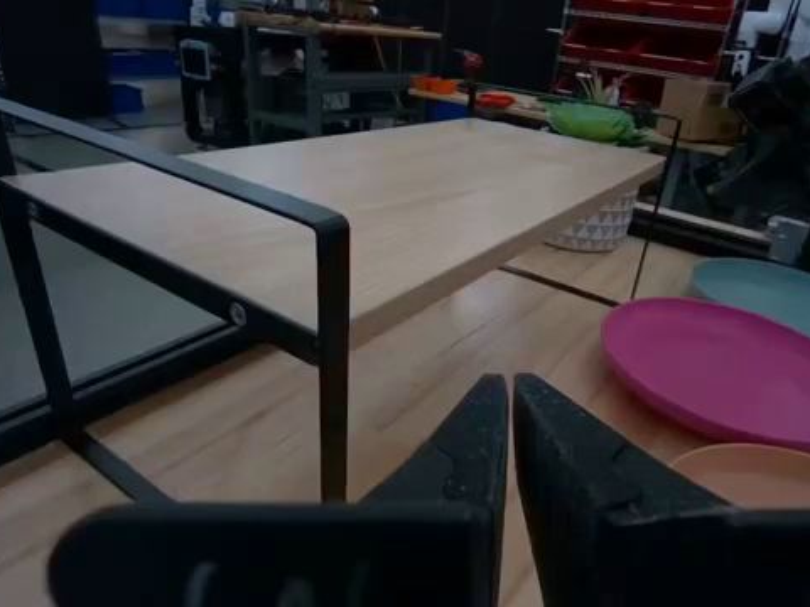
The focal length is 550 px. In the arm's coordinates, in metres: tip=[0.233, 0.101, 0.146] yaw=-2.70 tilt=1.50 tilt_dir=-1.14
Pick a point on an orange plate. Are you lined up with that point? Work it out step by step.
Orange plate: at (761, 478)
Going straight down, the gripper lands: below the picture
Offset right in the picture ≈ 0.187 m
Offset up in the picture ≈ 0.166 m
Picture right, in the arm's axes = (cos(yaw), sin(yaw)) = (cos(-2.70), sin(-2.70)) = (-0.904, -0.427)
Picture up, in the arm's axes = (-sin(yaw), cos(yaw)) = (0.427, -0.904)
Move = offset right * picture right + offset up * picture up = 0.187 * (-0.904, -0.427) + 0.166 * (0.427, -0.904) = (-0.098, -0.230) m
New position = tip + move = (0.233, 0.101) + (-0.098, -0.230) = (0.135, -0.129) m
Distance to move = sqrt((-0.098)^2 + (-0.230)^2) = 0.250 m
Lined up (within 0.02 m)? 0.250 >= 0.02, so no
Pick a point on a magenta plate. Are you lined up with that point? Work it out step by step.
Magenta plate: at (724, 370)
Going straight down, the gripper lands: below the picture
Offset right in the picture ≈ 0.215 m
Offset up in the picture ≈ 0.289 m
Picture right, in the arm's axes = (cos(yaw), sin(yaw)) = (cos(-2.70), sin(-2.70)) = (-0.904, -0.427)
Picture up, in the arm's axes = (-sin(yaw), cos(yaw)) = (0.427, -0.904)
Move = offset right * picture right + offset up * picture up = 0.215 * (-0.904, -0.427) + 0.289 * (0.427, -0.904) = (-0.071, -0.353) m
New position = tip + move = (0.233, 0.101) + (-0.071, -0.353) = (0.162, -0.252) m
Distance to move = sqrt((-0.071)^2 + (-0.353)^2) = 0.360 m
Lined up (within 0.02 m)? 0.360 >= 0.02, so no
